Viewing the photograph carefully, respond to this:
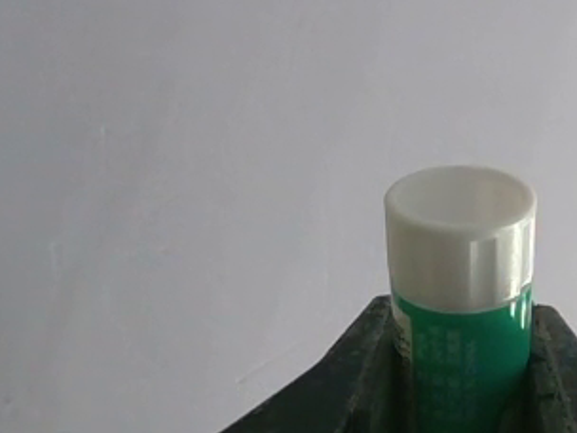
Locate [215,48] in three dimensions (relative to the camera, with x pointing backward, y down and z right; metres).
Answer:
(-0.738, -0.145, -0.058)

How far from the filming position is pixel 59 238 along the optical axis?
2.384ft

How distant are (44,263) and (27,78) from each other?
0.150 meters

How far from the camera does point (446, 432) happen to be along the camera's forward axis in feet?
0.356

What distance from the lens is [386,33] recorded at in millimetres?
752

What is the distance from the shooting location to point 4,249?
0.722m

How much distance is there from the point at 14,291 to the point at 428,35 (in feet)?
1.362

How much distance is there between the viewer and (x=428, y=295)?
101 mm

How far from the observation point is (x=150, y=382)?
0.733 metres

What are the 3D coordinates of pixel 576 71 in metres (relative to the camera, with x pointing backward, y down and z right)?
(-0.767, -0.143, 0.281)

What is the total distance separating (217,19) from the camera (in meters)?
0.738

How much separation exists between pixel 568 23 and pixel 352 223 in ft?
0.949

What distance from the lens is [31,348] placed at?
725 millimetres

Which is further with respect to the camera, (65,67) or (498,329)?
(65,67)

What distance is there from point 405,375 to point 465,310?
0.016m

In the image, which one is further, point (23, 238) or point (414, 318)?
point (23, 238)

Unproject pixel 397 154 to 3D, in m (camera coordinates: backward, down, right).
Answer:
(-0.753, -0.057, 0.102)

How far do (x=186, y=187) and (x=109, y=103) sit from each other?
3.65 inches

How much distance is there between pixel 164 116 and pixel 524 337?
25.59 inches

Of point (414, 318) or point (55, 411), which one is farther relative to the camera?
point (55, 411)

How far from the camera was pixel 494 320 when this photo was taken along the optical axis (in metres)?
0.101
